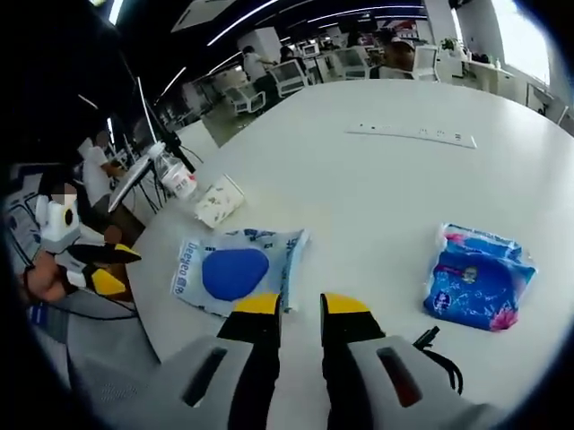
The surface at <245, 104> and the surface at <132, 212>: which of them is farther from the lens?
The surface at <245, 104>.
The surface at <171, 94> and the surface at <285, 77>: which of them is farther from the lens?
The surface at <171, 94>.
The surface at <310, 162> and the surface at <305, 52>: which of them is farther from the lens?
The surface at <305, 52>.
